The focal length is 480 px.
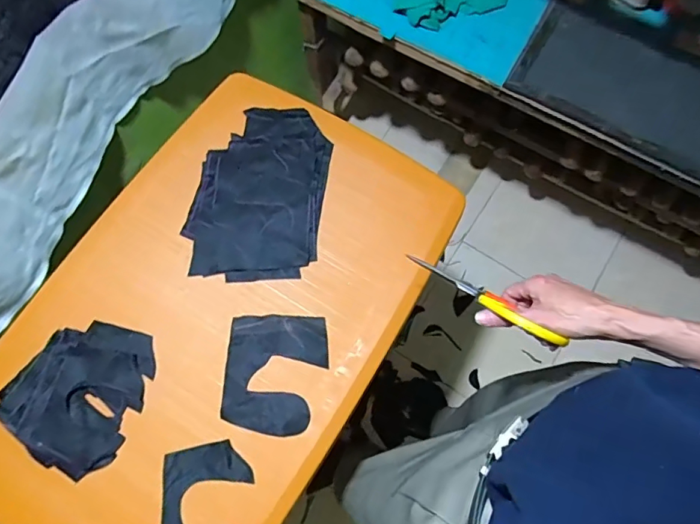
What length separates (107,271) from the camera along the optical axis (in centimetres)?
73.3

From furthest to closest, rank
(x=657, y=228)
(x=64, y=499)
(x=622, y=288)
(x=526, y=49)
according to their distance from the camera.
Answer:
(x=622, y=288) → (x=657, y=228) → (x=526, y=49) → (x=64, y=499)

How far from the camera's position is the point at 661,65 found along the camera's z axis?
961 millimetres

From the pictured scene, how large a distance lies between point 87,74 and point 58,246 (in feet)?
1.012

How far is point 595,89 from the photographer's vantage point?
0.940 metres

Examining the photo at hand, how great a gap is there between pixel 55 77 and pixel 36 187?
175mm

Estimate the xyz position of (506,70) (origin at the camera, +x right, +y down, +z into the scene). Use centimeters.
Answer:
(31.3, -38.3, 95.9)

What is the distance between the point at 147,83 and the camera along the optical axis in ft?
3.014

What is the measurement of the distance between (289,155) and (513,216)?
39.85 inches

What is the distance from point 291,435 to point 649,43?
3.386 ft

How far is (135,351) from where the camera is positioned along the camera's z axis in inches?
27.20

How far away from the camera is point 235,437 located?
0.653 m

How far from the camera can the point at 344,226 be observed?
2.457 ft

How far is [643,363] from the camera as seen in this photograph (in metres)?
0.480

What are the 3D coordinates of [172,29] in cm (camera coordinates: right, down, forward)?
(-32.0, -41.8, 86.4)

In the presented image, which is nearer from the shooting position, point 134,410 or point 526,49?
point 134,410

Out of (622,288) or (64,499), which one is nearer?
(64,499)

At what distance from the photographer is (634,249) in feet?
5.028

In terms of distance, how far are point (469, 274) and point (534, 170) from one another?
361 mm

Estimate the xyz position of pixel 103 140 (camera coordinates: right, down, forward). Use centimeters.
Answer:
(-45.9, -22.6, 89.3)

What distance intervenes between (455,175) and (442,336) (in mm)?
578

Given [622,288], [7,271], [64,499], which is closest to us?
[64,499]

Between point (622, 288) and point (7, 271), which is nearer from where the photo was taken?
point (7, 271)
